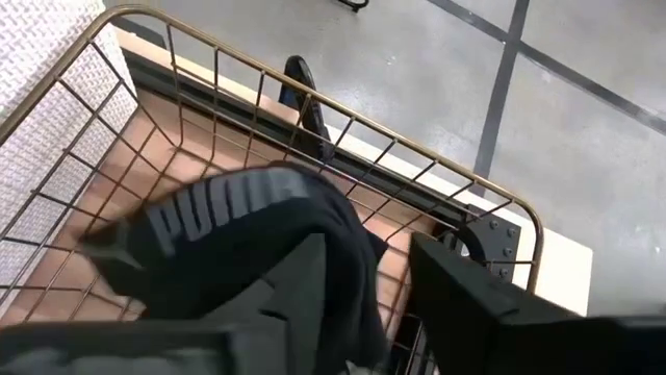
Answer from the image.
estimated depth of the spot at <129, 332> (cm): 3
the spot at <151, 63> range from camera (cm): 27
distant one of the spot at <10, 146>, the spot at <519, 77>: spot at <519, 77>
